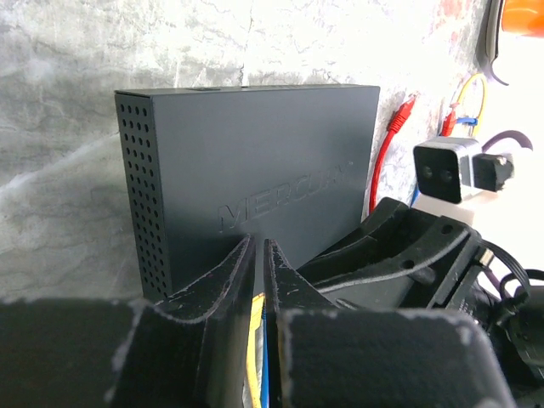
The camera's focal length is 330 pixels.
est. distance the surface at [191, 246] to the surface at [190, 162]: 3.2 cm
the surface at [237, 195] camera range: 13.7 cm
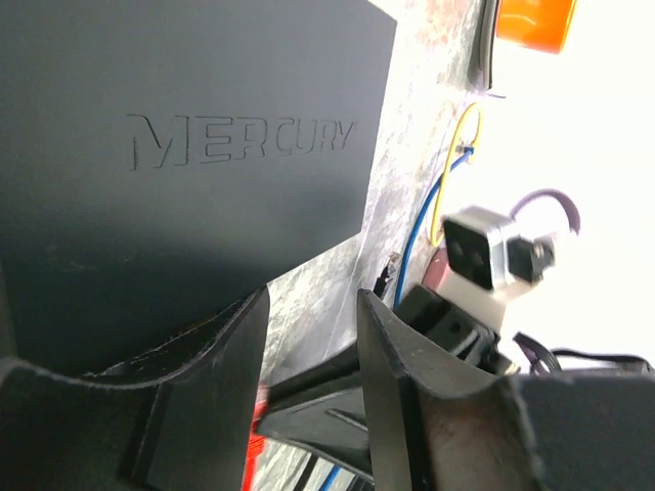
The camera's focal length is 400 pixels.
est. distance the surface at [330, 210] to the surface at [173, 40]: 10.2 cm
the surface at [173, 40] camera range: 8.1 cm
